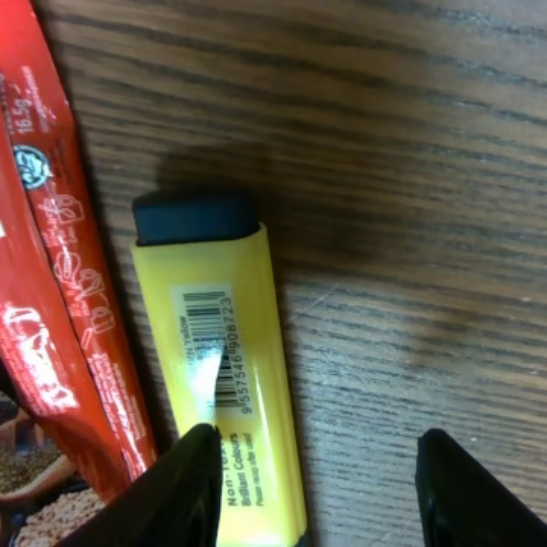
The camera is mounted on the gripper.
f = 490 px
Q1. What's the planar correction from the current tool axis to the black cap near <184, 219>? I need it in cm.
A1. It's 2.5 cm to the left and 4.2 cm up in the gripper's frame.

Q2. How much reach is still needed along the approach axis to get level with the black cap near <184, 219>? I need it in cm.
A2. 1.4 cm from the fingertips.

